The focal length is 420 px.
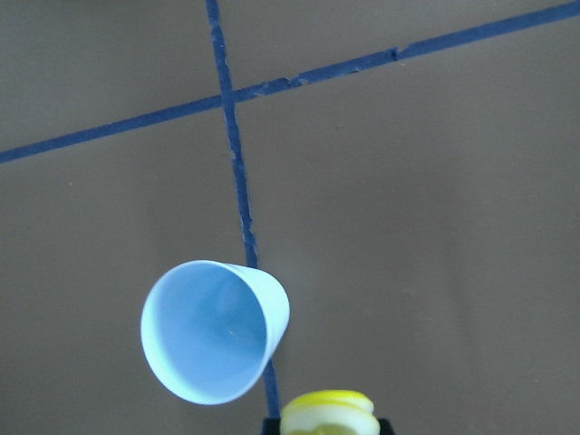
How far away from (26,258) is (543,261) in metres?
0.401

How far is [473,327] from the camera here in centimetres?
27.3

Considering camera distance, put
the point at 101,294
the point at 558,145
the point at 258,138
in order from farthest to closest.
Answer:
the point at 101,294 → the point at 258,138 → the point at 558,145

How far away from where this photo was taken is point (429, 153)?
286 millimetres

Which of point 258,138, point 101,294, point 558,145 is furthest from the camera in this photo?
point 101,294

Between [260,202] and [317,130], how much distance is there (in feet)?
0.223

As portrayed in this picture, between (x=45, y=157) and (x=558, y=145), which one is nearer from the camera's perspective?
(x=558, y=145)

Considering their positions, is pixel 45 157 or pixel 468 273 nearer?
pixel 468 273

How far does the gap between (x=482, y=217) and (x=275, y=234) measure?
142 millimetres

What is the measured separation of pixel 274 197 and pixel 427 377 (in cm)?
16.3

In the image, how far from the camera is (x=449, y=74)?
28.6 centimetres

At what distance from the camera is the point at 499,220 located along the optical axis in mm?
273

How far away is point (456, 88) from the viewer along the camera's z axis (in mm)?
285

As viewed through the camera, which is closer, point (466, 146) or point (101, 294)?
point (466, 146)

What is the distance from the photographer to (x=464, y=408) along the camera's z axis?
0.892ft

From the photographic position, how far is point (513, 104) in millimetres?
275

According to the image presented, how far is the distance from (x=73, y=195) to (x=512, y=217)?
338 mm

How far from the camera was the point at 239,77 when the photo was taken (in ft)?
1.062

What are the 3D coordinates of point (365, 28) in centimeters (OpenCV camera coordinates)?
(5.4, -13.5, 30.2)

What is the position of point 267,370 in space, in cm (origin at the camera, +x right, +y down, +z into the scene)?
(-1.7, 11.2, 30.5)

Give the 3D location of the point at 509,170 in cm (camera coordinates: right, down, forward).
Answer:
(14.3, -3.0, 27.4)

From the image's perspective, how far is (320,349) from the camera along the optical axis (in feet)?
0.972

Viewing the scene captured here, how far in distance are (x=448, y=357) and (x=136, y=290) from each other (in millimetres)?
237
